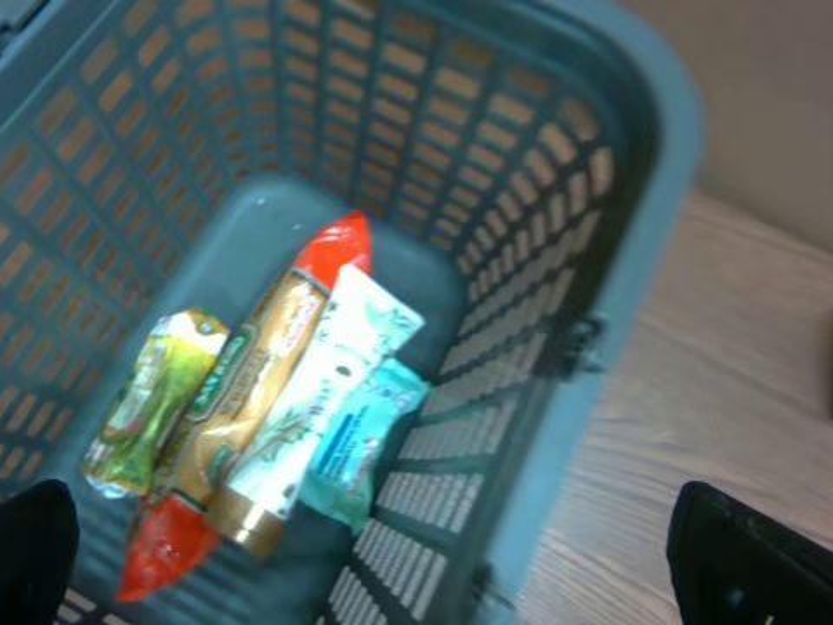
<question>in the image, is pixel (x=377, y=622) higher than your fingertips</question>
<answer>No.</answer>
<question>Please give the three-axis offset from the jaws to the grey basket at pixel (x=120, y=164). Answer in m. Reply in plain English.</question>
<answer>Move the gripper 0.147m left, 0.004m up and 0.275m forward.</answer>
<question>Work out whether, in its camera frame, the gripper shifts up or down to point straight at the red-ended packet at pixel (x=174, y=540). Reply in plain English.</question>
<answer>Go down.</answer>
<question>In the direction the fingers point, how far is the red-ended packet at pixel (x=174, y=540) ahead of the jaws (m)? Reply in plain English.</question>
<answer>0.187m in the pointing direction.</answer>
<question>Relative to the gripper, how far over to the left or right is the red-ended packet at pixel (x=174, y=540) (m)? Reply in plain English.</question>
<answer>Estimate: 0.120m left.</answer>
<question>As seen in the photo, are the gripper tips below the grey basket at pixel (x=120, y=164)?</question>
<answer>Yes.</answer>
